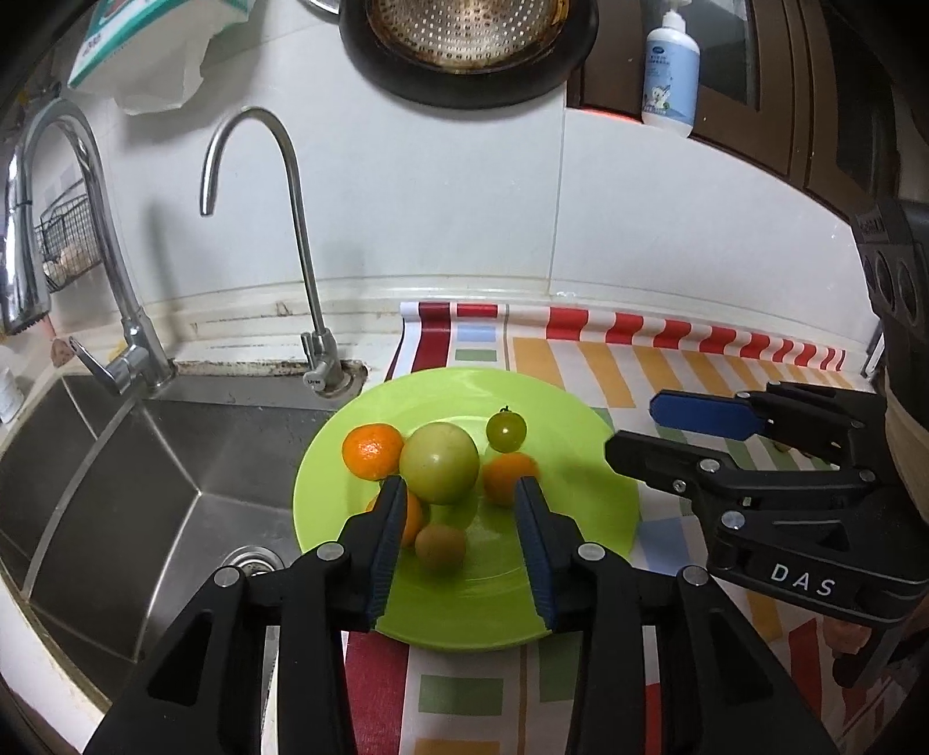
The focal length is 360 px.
| the green plate depth (from camera) | 15.6 centimeters |
| the green tomato located at <504, 428> z distance from camera | 23.9 centimeters |
| estimated width of the green tomato located at <504, 428> | 2.8 centimeters |
